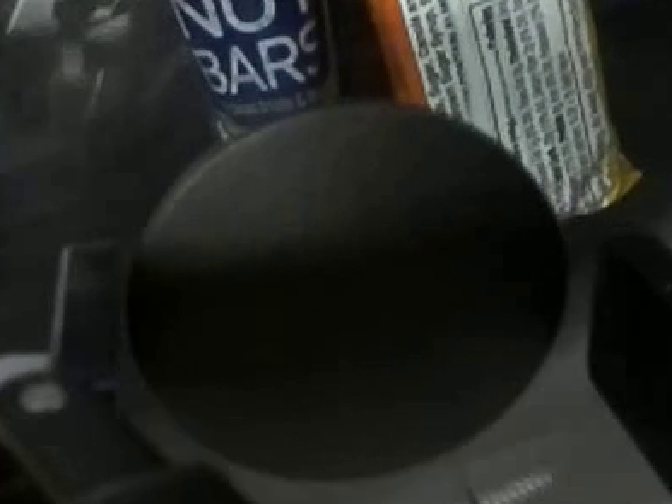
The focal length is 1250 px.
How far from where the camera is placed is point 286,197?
0.162m

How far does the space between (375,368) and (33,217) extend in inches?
5.03

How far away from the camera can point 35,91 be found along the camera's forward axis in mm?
261

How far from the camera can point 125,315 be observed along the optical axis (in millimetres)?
152

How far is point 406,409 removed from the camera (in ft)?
0.562

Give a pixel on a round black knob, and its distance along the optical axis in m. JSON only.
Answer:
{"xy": [347, 289], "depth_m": 0.166}

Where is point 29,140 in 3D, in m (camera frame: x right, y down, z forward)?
(-0.066, -0.024, 0.265)

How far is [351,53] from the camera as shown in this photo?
0.845 feet

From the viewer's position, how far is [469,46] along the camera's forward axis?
24.2cm

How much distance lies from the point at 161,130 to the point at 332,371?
117mm

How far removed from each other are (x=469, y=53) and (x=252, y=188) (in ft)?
0.310

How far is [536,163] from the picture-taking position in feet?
0.843

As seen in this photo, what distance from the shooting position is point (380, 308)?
6.60 inches

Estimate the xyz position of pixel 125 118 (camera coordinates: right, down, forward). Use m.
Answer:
(-0.046, -0.029, 0.268)

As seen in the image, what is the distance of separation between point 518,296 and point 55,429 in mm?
74
